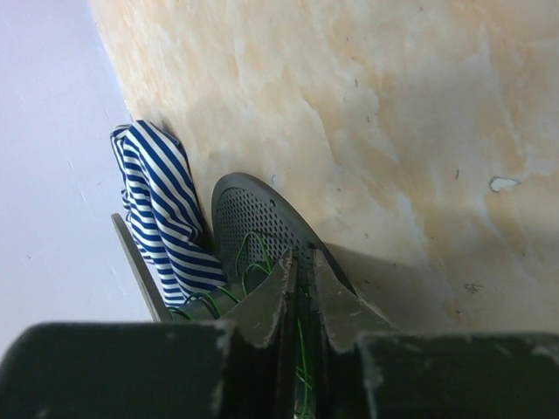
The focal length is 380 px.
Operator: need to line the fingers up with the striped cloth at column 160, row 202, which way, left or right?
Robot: left
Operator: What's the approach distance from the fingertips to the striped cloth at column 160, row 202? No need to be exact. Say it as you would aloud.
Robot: eleven centimetres
